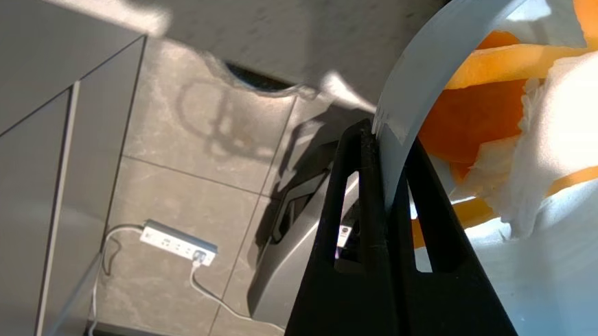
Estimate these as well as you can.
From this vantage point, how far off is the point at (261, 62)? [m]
0.246 m.
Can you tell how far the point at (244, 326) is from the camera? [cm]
151.3 cm.
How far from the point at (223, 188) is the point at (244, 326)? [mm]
540 mm.
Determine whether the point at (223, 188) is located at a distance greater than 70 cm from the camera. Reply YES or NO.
YES.
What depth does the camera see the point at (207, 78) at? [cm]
110.2 cm.
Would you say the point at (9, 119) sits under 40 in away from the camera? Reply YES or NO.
YES.
